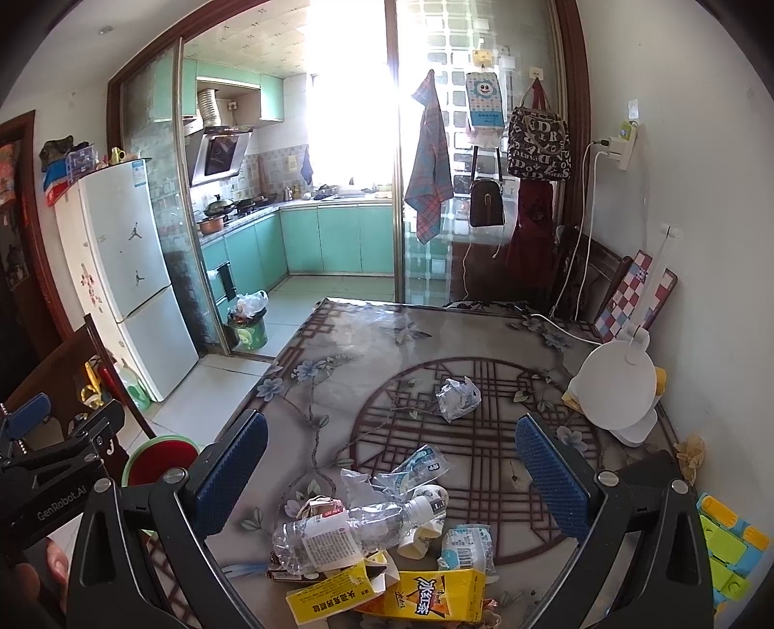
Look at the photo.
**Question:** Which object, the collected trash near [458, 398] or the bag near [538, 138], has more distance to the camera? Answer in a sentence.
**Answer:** Of the collected trash near [458, 398] and the bag near [538, 138], the one with the larger depth is the bag.

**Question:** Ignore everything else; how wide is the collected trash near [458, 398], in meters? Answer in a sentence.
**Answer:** The physical width of the collected trash near [458, 398] comes out to 0.071 m.

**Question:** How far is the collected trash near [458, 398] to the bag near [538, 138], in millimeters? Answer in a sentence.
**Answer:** Measured point to point, the collected trash near [458, 398] and the bag near [538, 138] are 877 mm apart.

